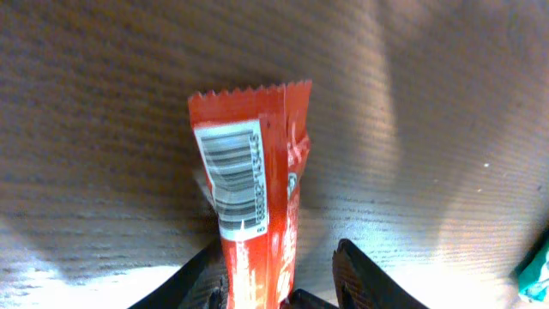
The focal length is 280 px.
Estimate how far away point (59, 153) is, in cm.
6.4
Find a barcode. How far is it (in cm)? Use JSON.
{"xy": [229, 142], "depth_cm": 6.7}
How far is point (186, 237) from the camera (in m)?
0.088
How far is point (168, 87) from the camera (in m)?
0.069
